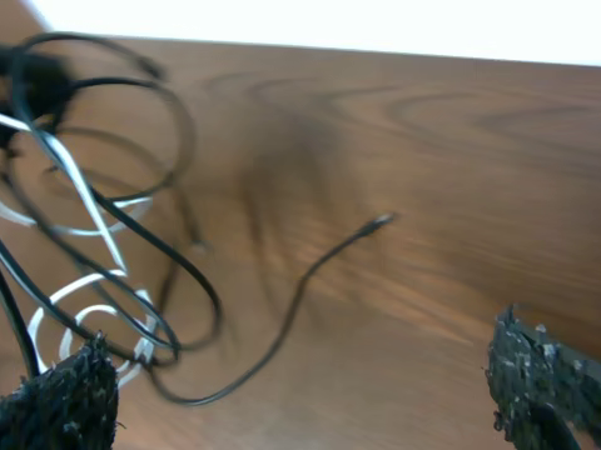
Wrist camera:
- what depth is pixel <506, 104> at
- 45.4 cm
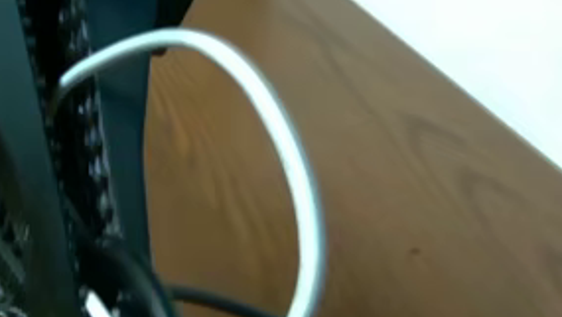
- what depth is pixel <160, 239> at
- 48.0 cm
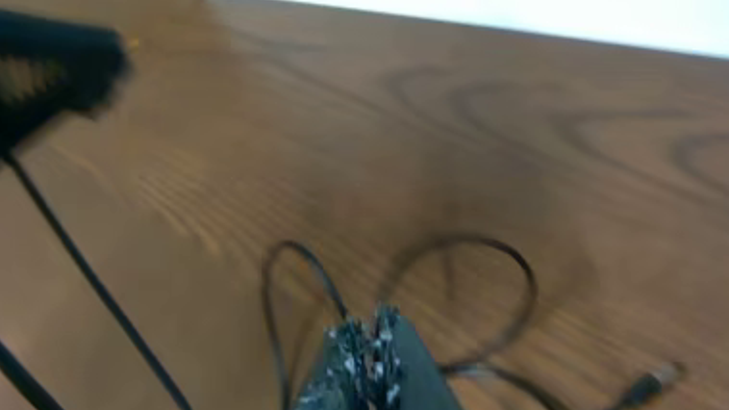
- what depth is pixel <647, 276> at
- 40.8 cm
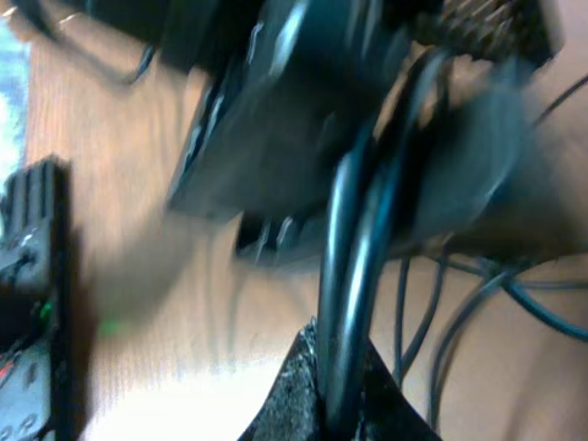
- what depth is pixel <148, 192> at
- 41.8 cm
